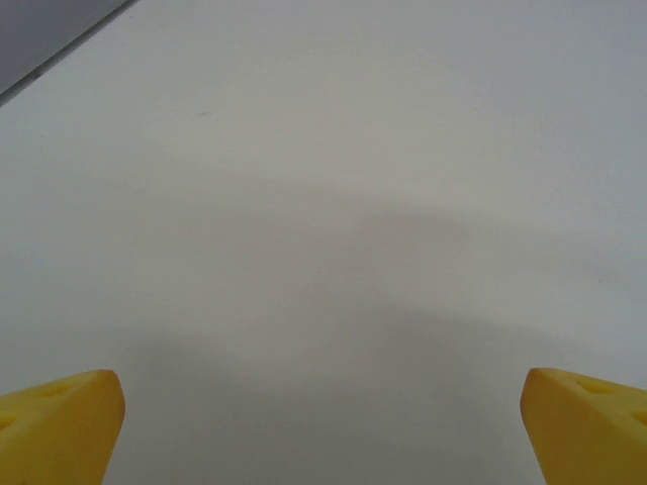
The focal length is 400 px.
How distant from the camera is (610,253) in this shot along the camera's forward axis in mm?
172

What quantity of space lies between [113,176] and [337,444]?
0.522 feet

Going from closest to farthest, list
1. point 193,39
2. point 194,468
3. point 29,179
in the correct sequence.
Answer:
point 194,468, point 29,179, point 193,39

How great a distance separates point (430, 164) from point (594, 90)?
143 mm

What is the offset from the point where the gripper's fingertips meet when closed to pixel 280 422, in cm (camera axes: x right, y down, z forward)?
(-1.5, 2.3, 3.3)

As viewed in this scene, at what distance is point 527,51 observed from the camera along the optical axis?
0.285 metres

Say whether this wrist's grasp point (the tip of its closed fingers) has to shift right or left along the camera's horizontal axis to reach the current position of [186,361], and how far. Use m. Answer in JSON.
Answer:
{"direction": "left", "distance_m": 0.049}

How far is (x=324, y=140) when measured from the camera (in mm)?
214

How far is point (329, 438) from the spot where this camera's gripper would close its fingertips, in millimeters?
41

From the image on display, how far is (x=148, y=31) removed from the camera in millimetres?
286

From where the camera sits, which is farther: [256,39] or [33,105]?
[256,39]

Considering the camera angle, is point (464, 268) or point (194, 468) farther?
point (464, 268)

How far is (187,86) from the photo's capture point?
0.799 ft

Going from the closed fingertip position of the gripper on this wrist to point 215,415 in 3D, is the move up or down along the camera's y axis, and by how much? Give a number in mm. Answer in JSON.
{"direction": "down", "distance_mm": 21}

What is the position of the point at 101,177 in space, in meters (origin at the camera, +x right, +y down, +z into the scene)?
(-0.107, -0.032, 0.192)

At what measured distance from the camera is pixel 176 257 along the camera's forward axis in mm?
165

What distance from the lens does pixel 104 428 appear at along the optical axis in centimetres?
8.8

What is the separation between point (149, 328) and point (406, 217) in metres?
0.117

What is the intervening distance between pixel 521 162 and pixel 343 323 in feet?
0.445

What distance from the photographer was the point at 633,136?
0.737 ft

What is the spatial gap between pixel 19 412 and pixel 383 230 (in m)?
0.139

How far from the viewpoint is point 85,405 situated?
8.1cm

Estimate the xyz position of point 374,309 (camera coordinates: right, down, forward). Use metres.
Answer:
(0.021, 0.026, 0.153)

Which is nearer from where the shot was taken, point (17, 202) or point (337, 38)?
point (17, 202)

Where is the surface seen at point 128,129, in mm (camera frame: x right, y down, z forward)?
(-105, -62, 216)

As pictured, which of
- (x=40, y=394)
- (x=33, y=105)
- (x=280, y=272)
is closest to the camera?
(x=40, y=394)

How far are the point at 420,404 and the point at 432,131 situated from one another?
0.150m
